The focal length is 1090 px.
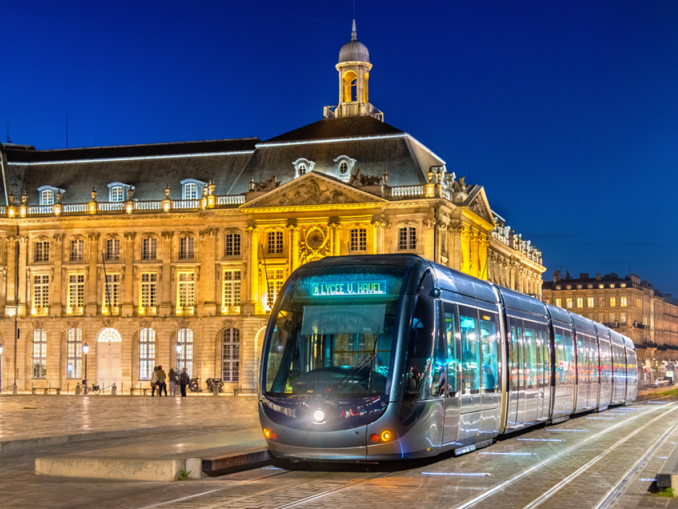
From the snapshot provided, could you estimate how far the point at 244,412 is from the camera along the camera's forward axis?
122 ft

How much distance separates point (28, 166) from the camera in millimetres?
76452

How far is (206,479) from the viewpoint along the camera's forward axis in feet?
51.2

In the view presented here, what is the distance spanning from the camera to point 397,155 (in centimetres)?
6803

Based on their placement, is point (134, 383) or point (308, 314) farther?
point (134, 383)

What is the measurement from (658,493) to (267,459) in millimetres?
6798

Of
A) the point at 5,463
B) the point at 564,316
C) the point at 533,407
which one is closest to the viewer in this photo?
the point at 5,463

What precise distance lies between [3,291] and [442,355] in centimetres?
6262

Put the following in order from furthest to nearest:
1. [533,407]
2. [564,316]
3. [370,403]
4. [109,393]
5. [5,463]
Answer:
[109,393] > [564,316] > [533,407] > [5,463] > [370,403]

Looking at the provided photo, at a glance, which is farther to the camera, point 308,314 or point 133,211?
point 133,211

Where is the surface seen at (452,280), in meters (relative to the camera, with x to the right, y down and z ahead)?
(1.90, 0.44, 18.11)

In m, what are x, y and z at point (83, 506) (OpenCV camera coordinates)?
(-3.06, 3.02, 12.98)

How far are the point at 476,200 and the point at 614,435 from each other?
51.4 m

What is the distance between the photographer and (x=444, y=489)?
13957 millimetres

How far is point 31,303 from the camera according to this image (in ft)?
244

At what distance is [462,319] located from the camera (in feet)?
59.7

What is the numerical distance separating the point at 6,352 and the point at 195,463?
61.4 meters

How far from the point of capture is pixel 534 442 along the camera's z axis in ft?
71.4

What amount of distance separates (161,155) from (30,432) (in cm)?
5151

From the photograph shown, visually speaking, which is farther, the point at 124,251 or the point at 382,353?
the point at 124,251

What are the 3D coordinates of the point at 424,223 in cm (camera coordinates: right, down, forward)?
(524, -191, 6698)

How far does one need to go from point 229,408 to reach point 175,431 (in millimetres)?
16381

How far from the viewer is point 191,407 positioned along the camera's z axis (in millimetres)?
41082
